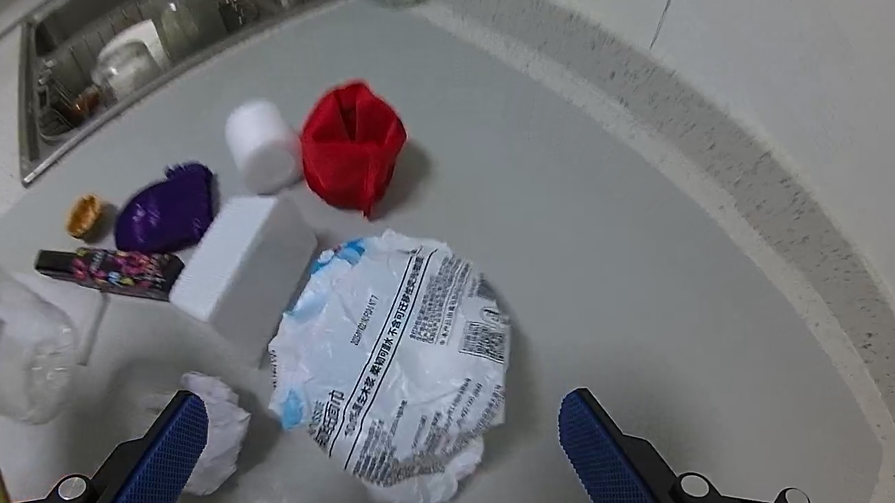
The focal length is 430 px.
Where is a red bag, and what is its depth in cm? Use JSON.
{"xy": [351, 139], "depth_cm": 22.3}
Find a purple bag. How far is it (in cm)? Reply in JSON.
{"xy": [171, 213], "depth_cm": 24.6}
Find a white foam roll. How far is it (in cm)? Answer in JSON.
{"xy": [263, 145], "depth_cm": 22.8}
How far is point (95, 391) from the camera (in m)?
0.200
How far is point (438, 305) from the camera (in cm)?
17.0
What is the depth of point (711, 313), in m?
0.210
